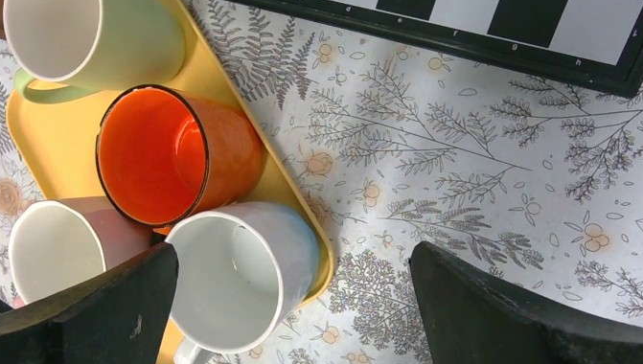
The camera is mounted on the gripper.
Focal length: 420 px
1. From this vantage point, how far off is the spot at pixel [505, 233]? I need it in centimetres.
approx. 28.4 cm
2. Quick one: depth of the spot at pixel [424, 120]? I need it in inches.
approx. 11.6 in
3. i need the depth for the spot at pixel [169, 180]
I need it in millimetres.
approx. 322 mm
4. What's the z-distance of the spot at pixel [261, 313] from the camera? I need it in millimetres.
approx. 279 mm
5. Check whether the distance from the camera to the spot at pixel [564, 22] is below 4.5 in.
nope
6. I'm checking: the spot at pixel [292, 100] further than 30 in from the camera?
nope
